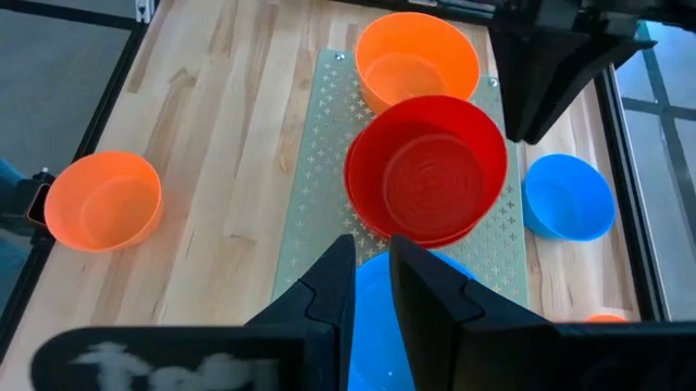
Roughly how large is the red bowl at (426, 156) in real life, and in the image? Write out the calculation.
Real size ≈ 12.8 cm
Opposite edges: (370, 227), (484, 113)
Size in pixels = sqrt((484 - 370)^2 + (227 - 113)^2) = 161 px
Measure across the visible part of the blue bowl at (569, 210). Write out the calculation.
Real size ≈ 11.2 cm
Opposite edges: (568, 155), (568, 239)
Size in pixels = 239 - 155 = 84 px
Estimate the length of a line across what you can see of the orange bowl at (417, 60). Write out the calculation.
Real size ≈ 11.5 cm
Opposite edges: (357, 68), (473, 49)
Size in pixels = sqrt((473 - 357)^2 + (68 - 49)^2) = 118 px
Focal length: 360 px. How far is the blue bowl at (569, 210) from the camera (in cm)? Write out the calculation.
Depth = focal length * real size / size in pixels = 360 * 11.2 / 84 = 48.0 cm
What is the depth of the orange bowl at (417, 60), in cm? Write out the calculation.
Depth = focal length * real size / size in pixels = 360 * 11.5 / 118 = 35.1 cm
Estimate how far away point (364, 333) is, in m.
0.266
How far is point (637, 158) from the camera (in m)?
1.617
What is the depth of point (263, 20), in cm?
56.5
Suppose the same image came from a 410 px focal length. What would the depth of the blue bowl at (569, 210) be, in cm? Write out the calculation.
Depth = focal length * real size / size in pixels = 410 * 11.2 / 84 = 54.7 cm
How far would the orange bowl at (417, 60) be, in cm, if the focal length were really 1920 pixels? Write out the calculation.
Depth = focal length * real size / size in pixels = 1920 * 11.5 / 118 = 187.1 cm
